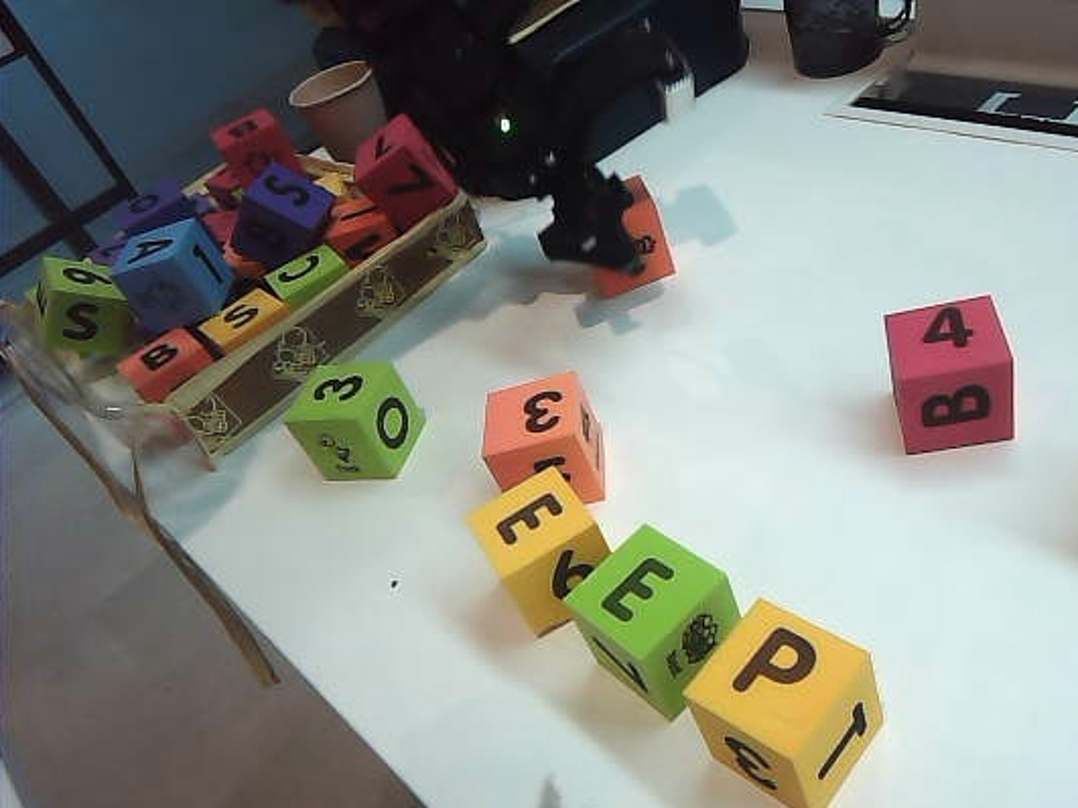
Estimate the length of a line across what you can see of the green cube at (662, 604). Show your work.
Real size: about 6.4 cm
Edges: (609, 671), (699, 559)
Size in pixels = sqrt((699 - 609)^2 + (671 - 559)^2) = 144 px
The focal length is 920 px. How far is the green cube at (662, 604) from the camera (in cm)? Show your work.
Distance from the camera = focal length * real size / size in pixels = 920 * 6.4 / 144 = 40.9 cm
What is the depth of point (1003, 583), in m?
0.395
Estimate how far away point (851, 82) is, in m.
0.751
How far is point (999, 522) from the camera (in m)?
0.417
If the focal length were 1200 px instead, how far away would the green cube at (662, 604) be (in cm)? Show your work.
Distance from the camera = focal length * real size / size in pixels = 1200 * 6.4 / 144 = 53.3 cm
